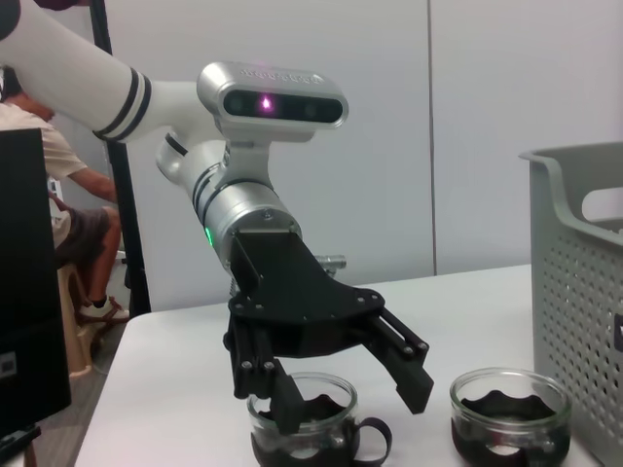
70 cm: is point (x=217, y=397) farther than that from the camera?
no
59 cm: is point (x=348, y=221) farther than that from the camera?
yes
60 cm: is point (x=555, y=351) farther than that from the camera?
no
110 cm: is point (x=13, y=154) farther than that from the camera?
no
100 cm: is point (x=501, y=95) farther than that from the camera?
no
100 cm: is point (x=496, y=207) farther than that from the camera?
no
How far is point (x=119, y=184) from me, looking through this camera in centimetres?
76.9
